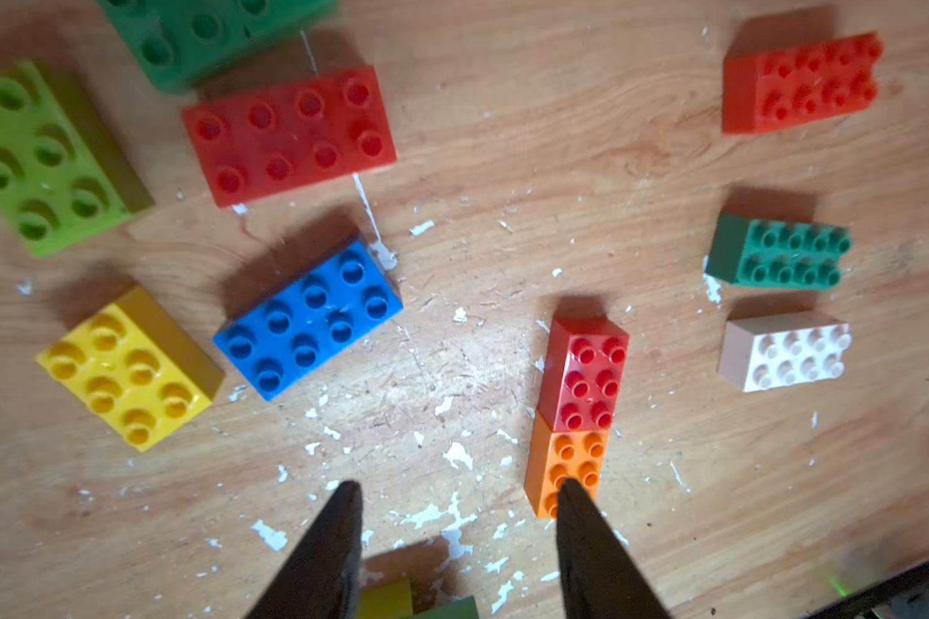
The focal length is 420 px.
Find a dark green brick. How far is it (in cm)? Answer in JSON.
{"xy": [764, 253], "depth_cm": 20.2}
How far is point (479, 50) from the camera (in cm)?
16.5
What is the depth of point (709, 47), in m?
0.188
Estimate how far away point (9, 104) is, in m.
0.121
